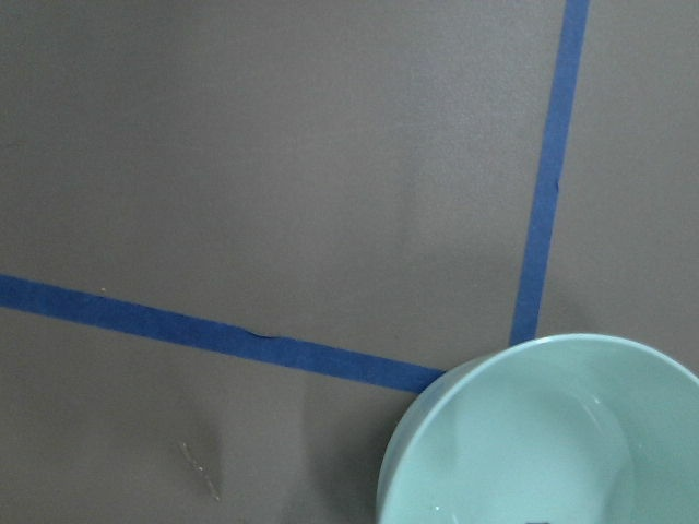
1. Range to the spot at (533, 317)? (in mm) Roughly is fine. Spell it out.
one hundred ninety-five millimetres
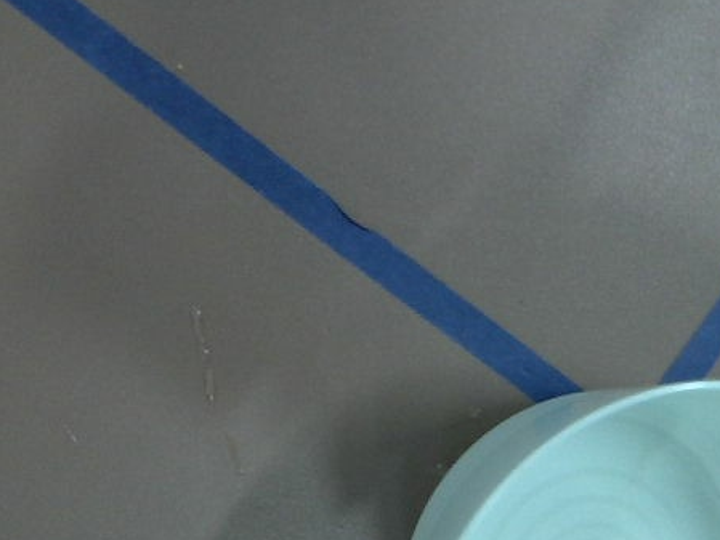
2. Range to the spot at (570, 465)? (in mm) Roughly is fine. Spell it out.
one hundred ninety-two millimetres
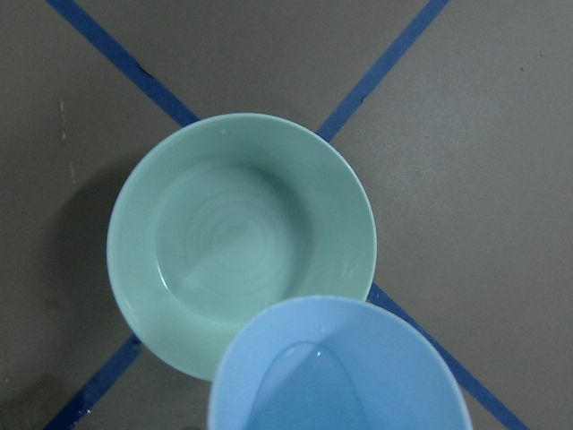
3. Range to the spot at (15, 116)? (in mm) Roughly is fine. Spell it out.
two hundred two millimetres
